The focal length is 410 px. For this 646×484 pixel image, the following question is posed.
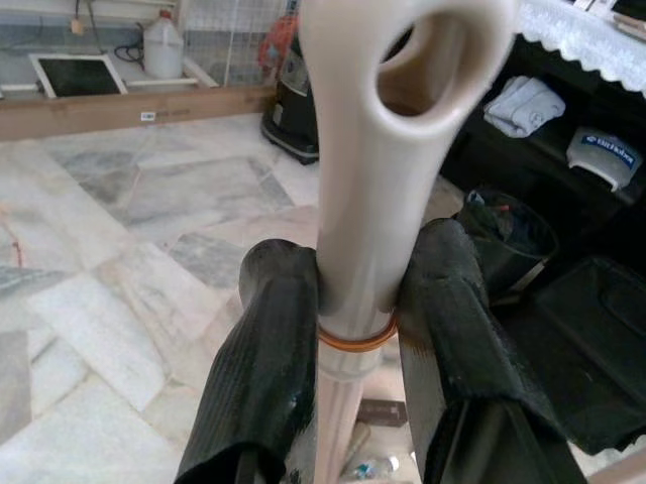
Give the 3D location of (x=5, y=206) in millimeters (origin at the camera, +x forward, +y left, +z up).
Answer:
(1036, 814, 87)

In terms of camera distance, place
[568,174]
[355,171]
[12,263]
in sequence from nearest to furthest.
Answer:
[355,171] → [12,263] → [568,174]

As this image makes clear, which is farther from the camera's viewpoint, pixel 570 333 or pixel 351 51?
pixel 570 333

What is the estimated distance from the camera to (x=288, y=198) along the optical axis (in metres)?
1.389

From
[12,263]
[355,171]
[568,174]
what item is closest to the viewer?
[355,171]

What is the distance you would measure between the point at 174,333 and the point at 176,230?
32.8 centimetres

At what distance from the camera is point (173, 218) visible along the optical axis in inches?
46.24

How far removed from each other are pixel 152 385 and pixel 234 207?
1.966 ft

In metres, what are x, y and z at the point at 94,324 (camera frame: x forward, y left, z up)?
(0.893, 0.508, -0.182)

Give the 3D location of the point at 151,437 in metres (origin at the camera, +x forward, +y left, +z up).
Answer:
(0.775, 0.332, -0.372)

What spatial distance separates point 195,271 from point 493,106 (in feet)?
3.200

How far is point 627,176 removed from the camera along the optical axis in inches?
45.54

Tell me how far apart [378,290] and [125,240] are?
3.671 feet

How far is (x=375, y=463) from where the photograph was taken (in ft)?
2.744

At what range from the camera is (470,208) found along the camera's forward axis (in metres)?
1.181

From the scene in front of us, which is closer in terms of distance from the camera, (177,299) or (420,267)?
(420,267)

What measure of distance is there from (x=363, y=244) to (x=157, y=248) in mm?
1102

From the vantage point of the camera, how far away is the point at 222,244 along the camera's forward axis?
3.794 feet

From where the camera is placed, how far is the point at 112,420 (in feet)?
2.543

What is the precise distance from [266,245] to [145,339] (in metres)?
0.918

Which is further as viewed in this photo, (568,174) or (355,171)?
(568,174)

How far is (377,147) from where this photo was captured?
6.4 centimetres

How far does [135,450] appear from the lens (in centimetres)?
75.1
